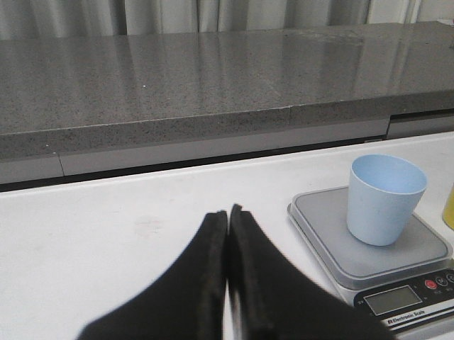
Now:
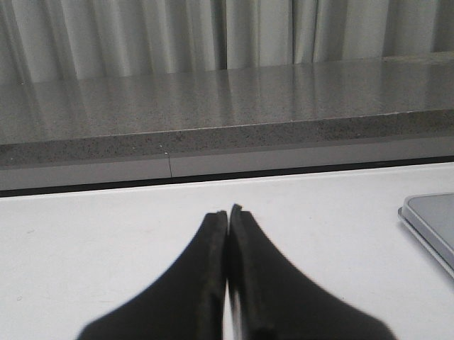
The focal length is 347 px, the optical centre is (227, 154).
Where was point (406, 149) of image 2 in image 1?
[298, 137]
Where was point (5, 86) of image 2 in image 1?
out of view
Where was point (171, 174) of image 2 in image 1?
[63, 173]
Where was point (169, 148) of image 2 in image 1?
[59, 147]
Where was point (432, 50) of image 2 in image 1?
[328, 23]
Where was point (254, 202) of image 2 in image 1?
[158, 201]
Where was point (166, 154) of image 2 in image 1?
[54, 153]
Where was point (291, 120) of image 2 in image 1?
[191, 114]
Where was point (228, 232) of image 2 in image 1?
on the gripper
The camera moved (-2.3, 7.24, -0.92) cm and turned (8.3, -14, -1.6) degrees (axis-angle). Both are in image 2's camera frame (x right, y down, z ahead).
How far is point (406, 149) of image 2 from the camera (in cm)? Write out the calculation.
Match in image 1: (298, 137)
Lens distortion: small
Without the rotation = (298, 137) rotated by (-8.3, 14, 1.6) degrees = (393, 192)
Shift in y = 192 - 149 = 43 px
Pixels from centre = 192 - 154 = 38 px
Depth = (focal length * move down - pixels from centre * move ahead) / shift = (347 * 7.24 - 38 * (-0.92)) / 43 = (2512.28 - (-34.96)) / 43 = 2547.24 / 43 = 59.2 cm
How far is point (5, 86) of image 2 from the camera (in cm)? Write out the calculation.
Match in image 1: out of view, so can't triangulate
Depth: about 114.4 cm
